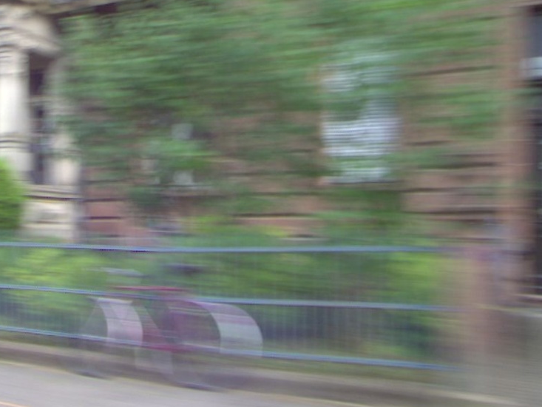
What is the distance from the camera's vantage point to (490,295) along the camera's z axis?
17.6 ft

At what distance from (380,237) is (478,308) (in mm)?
1545

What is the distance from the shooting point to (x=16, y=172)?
1183 cm

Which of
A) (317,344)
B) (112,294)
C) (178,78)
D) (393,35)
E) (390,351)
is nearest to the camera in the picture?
(393,35)

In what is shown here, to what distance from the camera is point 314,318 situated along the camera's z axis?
911 centimetres

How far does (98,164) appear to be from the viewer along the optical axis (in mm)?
8553

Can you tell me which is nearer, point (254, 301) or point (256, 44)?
point (256, 44)

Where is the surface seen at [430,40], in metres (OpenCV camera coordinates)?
(1.19, -1.22, 6.14)

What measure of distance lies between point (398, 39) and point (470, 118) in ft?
3.71

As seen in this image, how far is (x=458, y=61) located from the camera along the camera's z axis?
6.13 m

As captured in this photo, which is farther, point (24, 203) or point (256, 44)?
point (24, 203)

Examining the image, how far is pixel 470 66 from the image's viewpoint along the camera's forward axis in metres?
6.70

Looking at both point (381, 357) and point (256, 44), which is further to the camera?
point (381, 357)

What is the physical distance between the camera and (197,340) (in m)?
6.39

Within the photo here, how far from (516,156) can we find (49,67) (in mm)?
8366

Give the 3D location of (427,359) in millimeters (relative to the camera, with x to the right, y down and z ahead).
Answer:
(1349, 1339, 6920)

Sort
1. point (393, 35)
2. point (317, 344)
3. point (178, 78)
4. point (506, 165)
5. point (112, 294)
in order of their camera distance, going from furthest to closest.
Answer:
1. point (506, 165)
2. point (178, 78)
3. point (317, 344)
4. point (112, 294)
5. point (393, 35)

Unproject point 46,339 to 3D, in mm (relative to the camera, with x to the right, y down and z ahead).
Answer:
(-2198, 1291, 6882)

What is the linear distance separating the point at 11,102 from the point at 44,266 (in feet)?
15.7

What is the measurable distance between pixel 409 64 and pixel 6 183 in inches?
290

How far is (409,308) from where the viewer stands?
6.07 meters

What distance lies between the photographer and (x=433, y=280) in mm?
7235

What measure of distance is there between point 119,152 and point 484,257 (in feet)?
12.8
